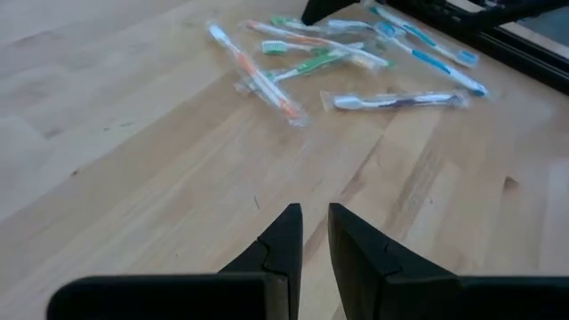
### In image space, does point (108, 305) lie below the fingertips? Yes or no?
Yes.

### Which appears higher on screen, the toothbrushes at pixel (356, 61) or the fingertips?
In the image, the toothbrushes at pixel (356, 61) appears higher than the fingertips.

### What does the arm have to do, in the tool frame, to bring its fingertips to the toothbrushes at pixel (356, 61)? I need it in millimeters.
Shift 85mm right, 51mm up and 320mm forward.

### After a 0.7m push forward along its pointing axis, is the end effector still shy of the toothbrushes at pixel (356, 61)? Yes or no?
no

